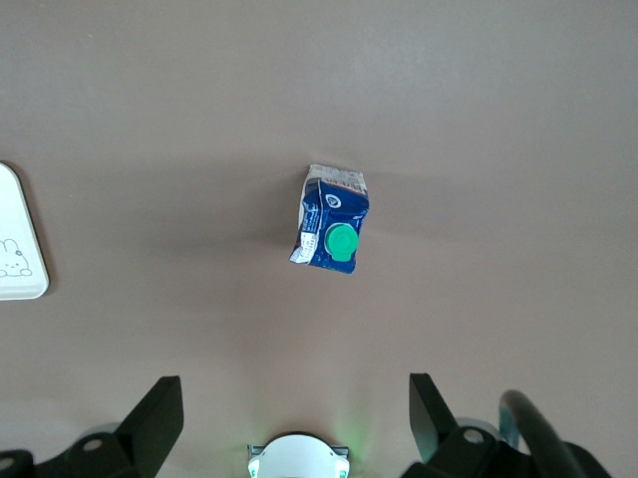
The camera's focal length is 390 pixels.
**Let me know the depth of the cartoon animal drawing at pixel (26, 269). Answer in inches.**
23.8

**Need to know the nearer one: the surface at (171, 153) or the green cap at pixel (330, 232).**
green cap at pixel (330, 232)

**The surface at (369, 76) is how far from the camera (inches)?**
20.0

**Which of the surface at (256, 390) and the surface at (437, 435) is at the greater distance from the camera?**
surface at (256, 390)

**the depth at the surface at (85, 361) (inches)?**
26.3

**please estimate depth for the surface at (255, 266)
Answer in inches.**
23.6

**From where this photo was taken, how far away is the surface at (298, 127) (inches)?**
20.9

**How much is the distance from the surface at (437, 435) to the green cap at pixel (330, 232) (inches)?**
10.4

